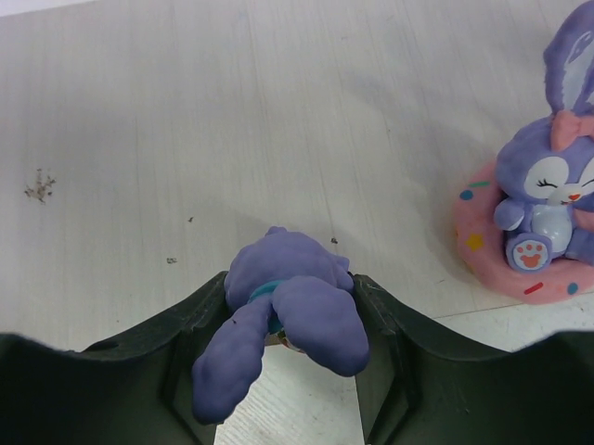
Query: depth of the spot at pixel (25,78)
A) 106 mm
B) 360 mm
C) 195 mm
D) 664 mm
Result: C)
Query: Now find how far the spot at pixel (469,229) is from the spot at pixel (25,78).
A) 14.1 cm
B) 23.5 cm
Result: B)
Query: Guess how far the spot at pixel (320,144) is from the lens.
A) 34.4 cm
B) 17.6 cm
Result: B)
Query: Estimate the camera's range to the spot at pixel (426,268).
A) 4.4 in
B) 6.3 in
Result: B)
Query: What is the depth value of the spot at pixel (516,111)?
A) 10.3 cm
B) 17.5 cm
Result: B)
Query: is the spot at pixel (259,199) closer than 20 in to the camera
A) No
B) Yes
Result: B)
